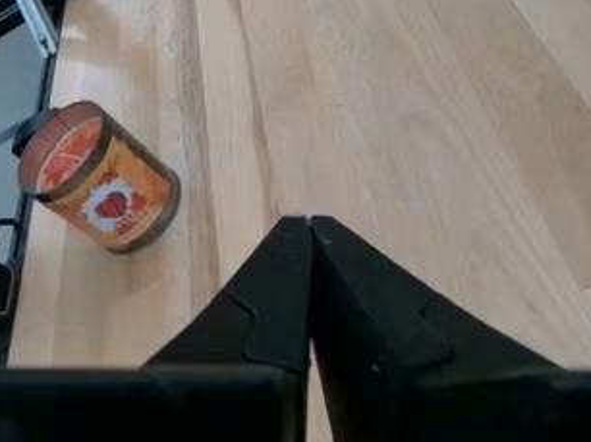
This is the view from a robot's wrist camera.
How broad is the orange-filled jar? Tell me briefly.
It measures about 7.3 cm.
If I'm looking through this camera, how far away is the orange-filled jar? Tell me briefly.
Around 40.2 cm.
Report the longest visible dimension of the orange-filled jar. Tell me briefly.
About 11.3 cm, I think.
